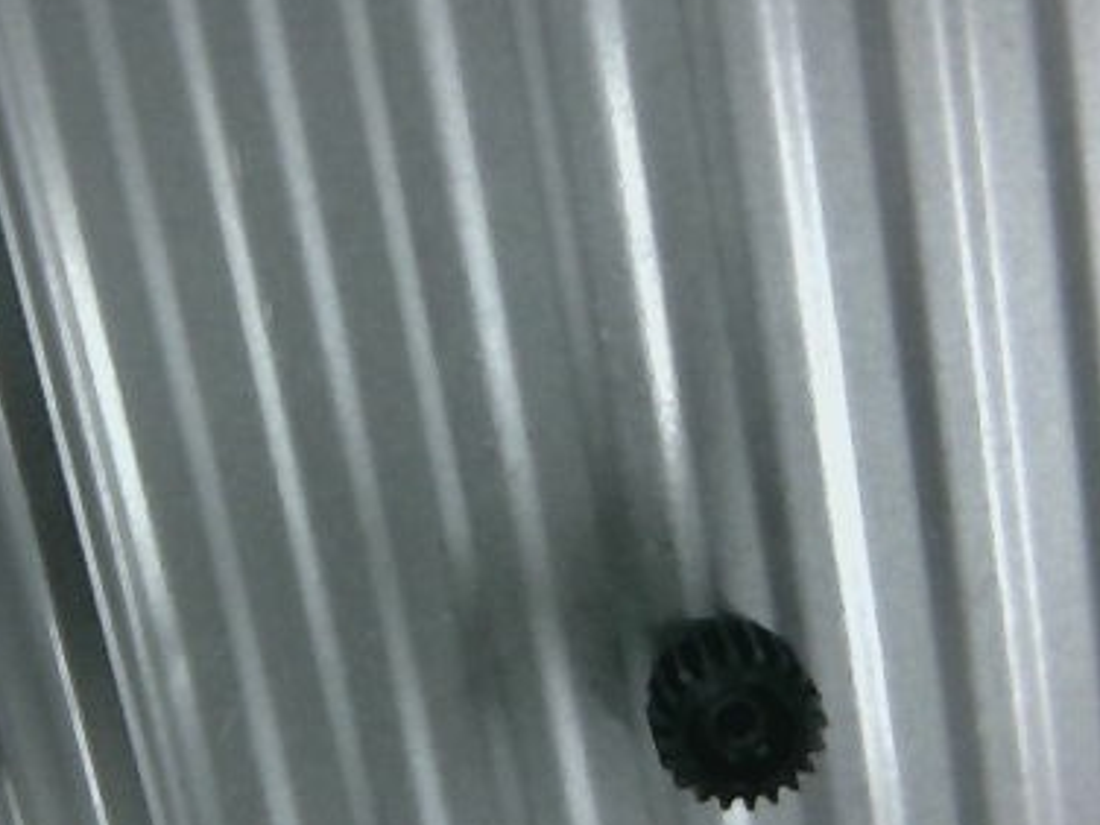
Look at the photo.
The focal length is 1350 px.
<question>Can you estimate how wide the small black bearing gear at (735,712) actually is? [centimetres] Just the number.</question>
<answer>2.1</answer>
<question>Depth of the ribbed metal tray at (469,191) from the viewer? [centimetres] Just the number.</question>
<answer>16.7</answer>
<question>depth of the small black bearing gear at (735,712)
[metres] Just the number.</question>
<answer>0.170</answer>
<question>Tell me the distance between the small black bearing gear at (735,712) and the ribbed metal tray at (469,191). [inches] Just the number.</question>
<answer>2.9</answer>
